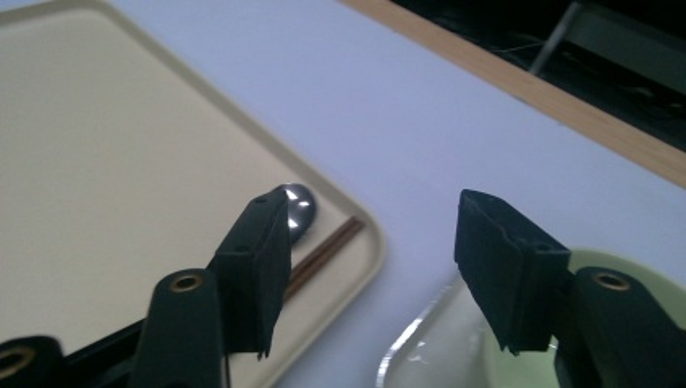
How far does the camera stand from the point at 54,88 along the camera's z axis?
268mm

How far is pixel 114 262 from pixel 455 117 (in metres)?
0.282

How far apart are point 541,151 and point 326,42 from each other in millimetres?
230

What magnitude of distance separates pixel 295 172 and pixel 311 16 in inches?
8.94

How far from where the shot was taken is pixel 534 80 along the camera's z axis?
1.356ft

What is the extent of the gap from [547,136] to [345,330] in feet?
0.849

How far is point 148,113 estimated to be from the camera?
263 millimetres

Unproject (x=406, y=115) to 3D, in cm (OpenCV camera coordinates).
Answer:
(5.7, -6.9, 30.9)

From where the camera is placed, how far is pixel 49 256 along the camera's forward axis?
7.57 inches

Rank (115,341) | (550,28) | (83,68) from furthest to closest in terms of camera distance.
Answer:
1. (550,28)
2. (83,68)
3. (115,341)

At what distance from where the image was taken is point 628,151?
1.168ft

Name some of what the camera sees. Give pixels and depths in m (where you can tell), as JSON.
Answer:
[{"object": "clear dish", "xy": [421, 348]}, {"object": "green bowl", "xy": [518, 367], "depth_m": 0.192}]

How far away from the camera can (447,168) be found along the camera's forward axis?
0.278m

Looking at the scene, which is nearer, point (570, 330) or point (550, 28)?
point (570, 330)

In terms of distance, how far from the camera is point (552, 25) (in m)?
1.613

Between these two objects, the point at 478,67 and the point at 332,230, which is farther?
the point at 478,67

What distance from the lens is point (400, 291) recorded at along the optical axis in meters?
0.211

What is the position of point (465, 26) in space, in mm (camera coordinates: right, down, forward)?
(617, -841, 1759)
